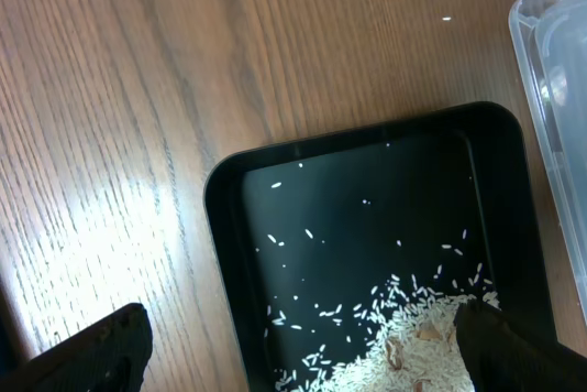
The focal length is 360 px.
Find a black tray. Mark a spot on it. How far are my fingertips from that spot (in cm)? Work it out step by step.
Where the fingertips would meet: at (298, 321), depth ≈ 9.5 cm
Black tray: at (434, 166), depth ≈ 24.5 cm
Ahead = object depth - fingertip depth = 24.5 - 9.5 = 15.0 cm
Right of the fingertips ≈ 9.2 cm
Down from the fingertips ≈ -5.3 cm
Total distance = √(ahead² + right² + down²) = √(15.0² + 9.2² + (-5.3)²) = 18.4 cm
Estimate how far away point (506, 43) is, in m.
0.25
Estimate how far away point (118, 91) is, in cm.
22.7
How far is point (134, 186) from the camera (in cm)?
23.2
